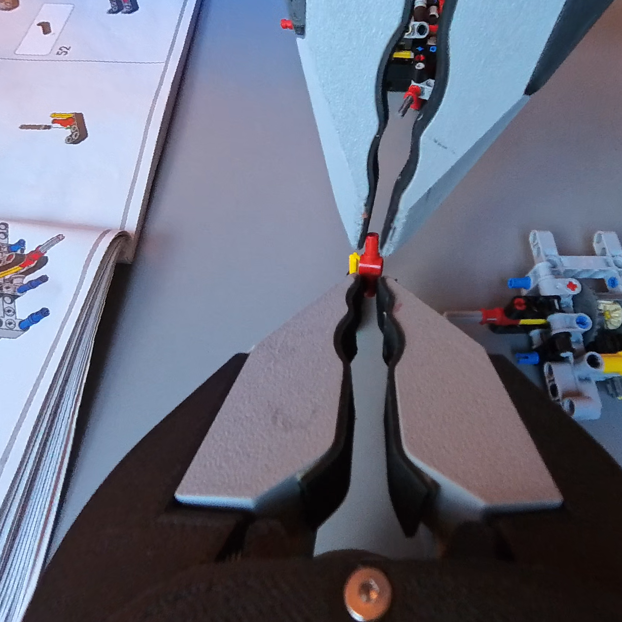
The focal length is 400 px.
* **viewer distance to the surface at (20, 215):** 21.4 cm
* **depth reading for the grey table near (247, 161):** 22.8 cm
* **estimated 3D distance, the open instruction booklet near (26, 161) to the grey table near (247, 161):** 10.9 cm
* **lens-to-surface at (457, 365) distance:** 8.7 cm
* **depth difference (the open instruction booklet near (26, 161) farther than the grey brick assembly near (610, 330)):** 7.7 cm
